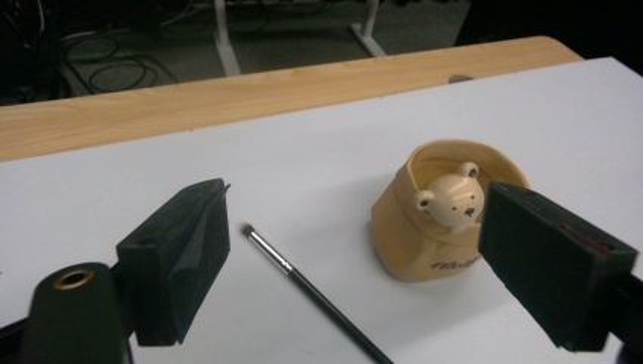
<question>distance from camera to point [255, 219]? (Unit: m) Leave out the unit.</question>
<answer>0.251</answer>
<question>From this vantage point, how far off is the tan bear-head cup at [439, 217]? (Unit: m) Leave out the unit.</question>
<answer>0.165</answer>
<question>Camera-wise, point [163, 146] or the thin black brush at [311, 291], which is closer?</question>
<answer>thin black brush at [311, 291]</answer>
<question>How far from the camera would you say point [223, 53] is? (Unit: m) Leave out the unit.</question>
<answer>1.442</answer>
<question>how much further is point [490, 31] than point [270, 128] from the cam
(Unit: m) Leave out the unit.</question>
<answer>0.876</answer>
<question>Work out how far point [367, 105] is from the camera's viewpoint. (Unit: m) Leave out the unit.</question>
<answer>0.349</answer>
<question>point [411, 32] further than 4 m from cam
Return a boolean.</question>
<answer>False</answer>
<question>How far is the thin black brush at [311, 291] located from point [367, 105]? (Unit: m) Leave out the unit.</question>
<answer>0.210</answer>
